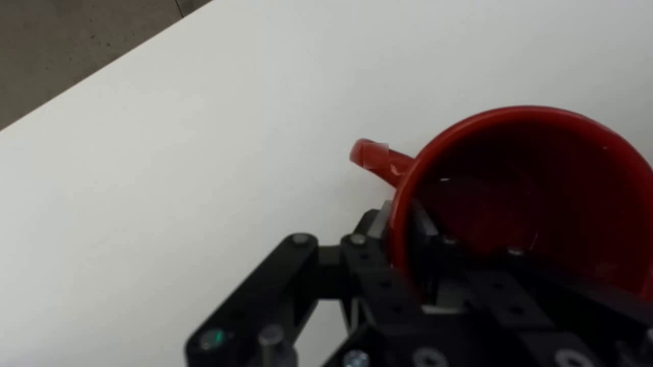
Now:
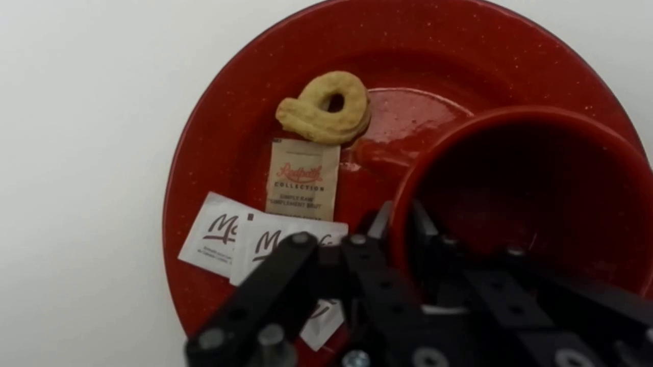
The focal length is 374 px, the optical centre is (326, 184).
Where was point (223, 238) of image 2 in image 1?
out of view
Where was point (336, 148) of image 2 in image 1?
out of view
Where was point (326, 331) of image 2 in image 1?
moved
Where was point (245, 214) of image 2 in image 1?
out of view
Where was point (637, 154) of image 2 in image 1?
moved
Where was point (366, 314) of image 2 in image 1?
on the gripper
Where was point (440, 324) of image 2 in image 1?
on the gripper
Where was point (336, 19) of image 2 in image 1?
out of view
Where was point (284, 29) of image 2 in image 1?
out of view
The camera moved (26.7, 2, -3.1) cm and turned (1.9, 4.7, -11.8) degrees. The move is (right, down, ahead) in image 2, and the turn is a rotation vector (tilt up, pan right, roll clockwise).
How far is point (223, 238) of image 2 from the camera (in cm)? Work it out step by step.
Same point in image 1: out of view, so can't triangulate
Depth: about 21.6 cm
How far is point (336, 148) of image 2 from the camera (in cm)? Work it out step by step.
Same point in image 1: out of view, so can't triangulate
Depth: about 22.4 cm
